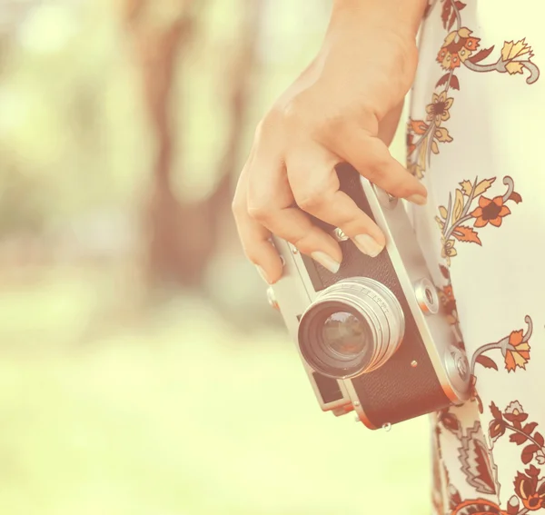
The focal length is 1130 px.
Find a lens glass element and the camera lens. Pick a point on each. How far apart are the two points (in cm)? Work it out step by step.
Lens glass element: at (344, 334), depth ≈ 57.9 cm
Camera lens: at (351, 328), depth ≈ 57.9 cm
Difference in the image plane ≈ 0.5 cm
Depth difference = 57.9 − 57.9 = 0.0 cm
Distance = √(difference in the image plane² + depth difference²) = √(0.5² + 0.0²) = 0.5 cm
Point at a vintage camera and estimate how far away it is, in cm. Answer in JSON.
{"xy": [371, 321], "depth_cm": 55.7}
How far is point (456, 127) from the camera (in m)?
0.539
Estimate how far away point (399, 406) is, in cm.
60.4
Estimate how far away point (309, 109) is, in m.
0.534
